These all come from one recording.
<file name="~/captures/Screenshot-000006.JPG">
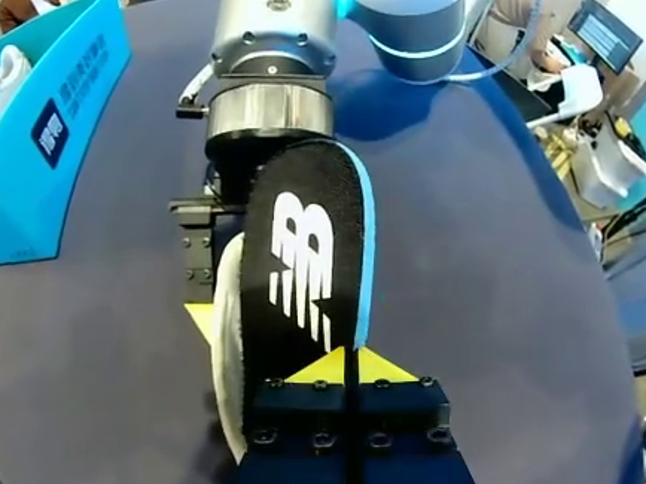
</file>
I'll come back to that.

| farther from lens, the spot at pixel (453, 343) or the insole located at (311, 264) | spot at pixel (453, 343) |
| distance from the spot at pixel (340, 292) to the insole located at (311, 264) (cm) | 1.6 |
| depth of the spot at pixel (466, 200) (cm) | 32.0 |
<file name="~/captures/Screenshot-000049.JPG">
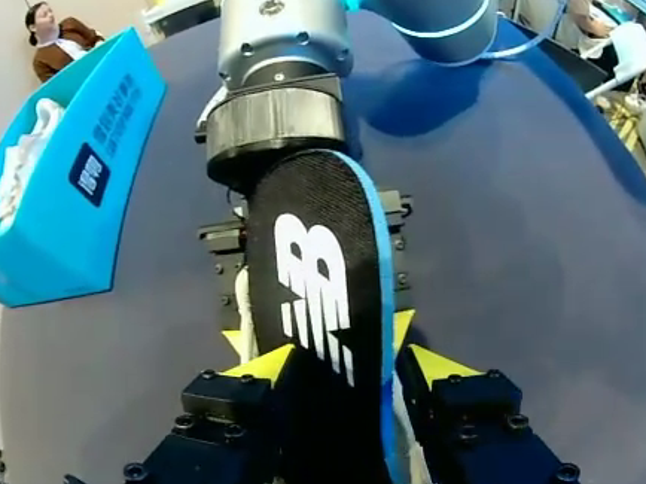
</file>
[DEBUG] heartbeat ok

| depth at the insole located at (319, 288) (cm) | 11.6 |
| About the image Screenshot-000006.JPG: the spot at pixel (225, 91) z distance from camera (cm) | 13.2 |
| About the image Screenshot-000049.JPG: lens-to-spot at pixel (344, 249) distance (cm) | 10.9 |
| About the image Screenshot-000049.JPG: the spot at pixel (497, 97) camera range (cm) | 31.6 |
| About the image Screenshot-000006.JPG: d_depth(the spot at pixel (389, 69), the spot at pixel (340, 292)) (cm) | 18.0 |
